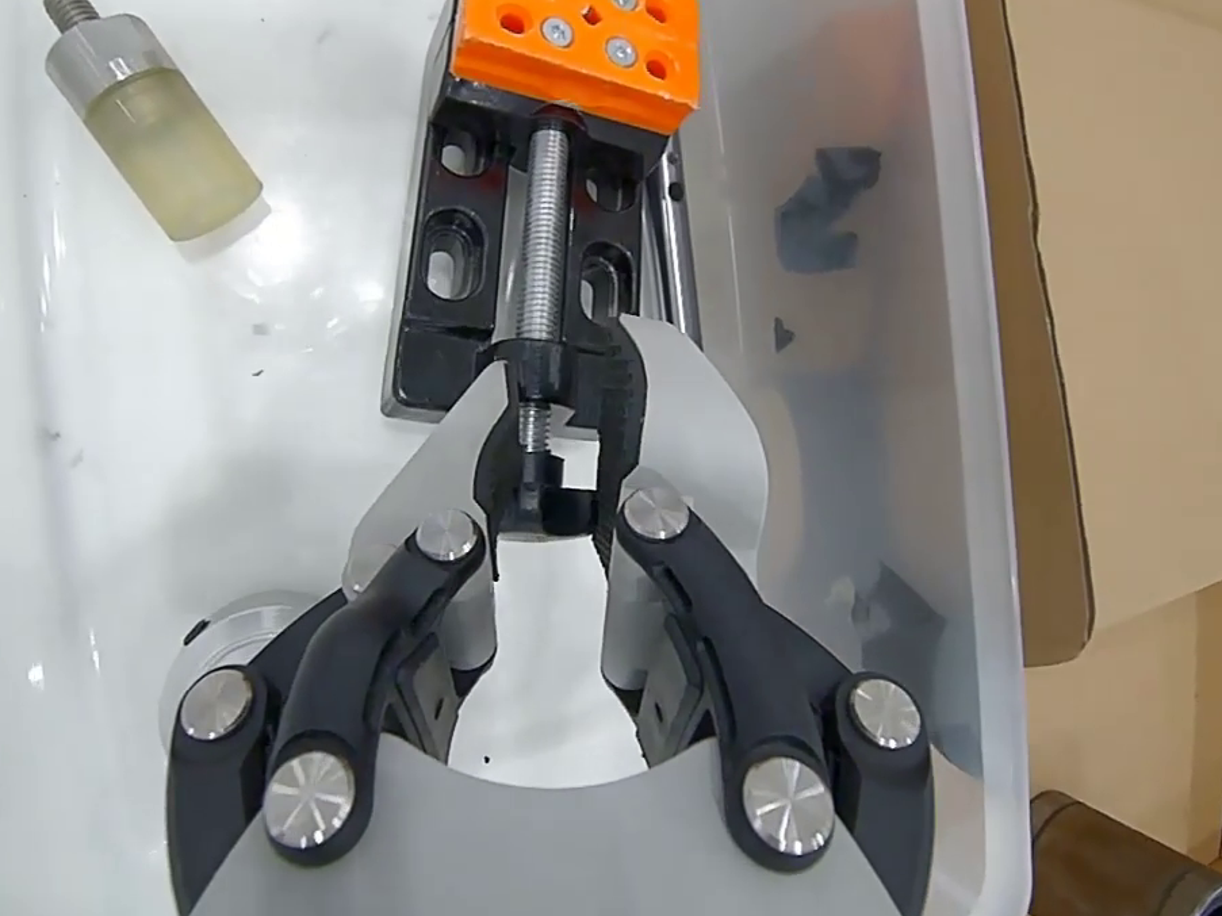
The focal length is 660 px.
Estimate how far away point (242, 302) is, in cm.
16.9
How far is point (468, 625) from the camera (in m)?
0.090
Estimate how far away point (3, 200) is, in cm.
15.2
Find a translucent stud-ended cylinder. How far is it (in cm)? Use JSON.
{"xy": [159, 133], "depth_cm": 14.4}
